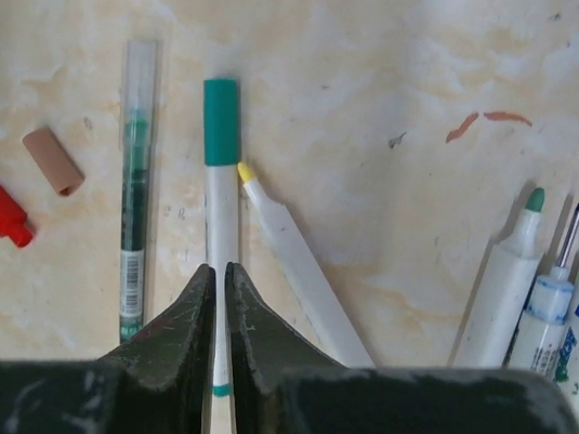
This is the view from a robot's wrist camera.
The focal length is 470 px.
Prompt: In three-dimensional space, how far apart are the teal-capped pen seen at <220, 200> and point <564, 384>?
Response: 4.8 inches

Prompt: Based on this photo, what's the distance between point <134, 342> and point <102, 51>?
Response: 5.6 inches

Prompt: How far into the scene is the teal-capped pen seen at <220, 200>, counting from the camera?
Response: 6.8 inches

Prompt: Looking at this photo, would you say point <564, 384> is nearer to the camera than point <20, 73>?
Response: yes

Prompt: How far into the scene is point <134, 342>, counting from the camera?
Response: 3.4 inches

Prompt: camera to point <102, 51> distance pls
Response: 7.2 inches

